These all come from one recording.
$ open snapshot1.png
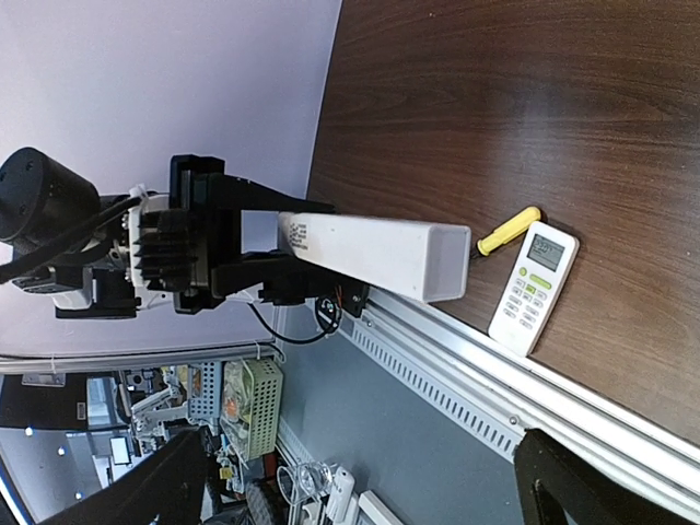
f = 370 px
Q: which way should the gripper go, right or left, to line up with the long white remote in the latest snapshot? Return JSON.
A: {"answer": "right"}
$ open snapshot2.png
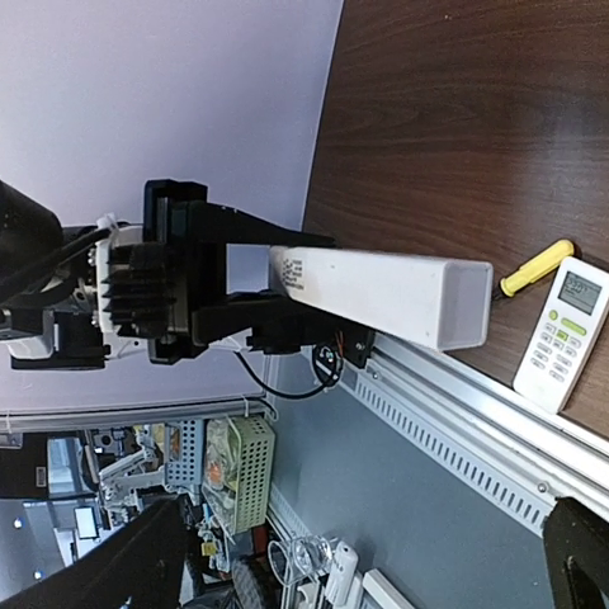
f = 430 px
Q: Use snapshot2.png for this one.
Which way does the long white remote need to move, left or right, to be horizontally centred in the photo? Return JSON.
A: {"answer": "left"}
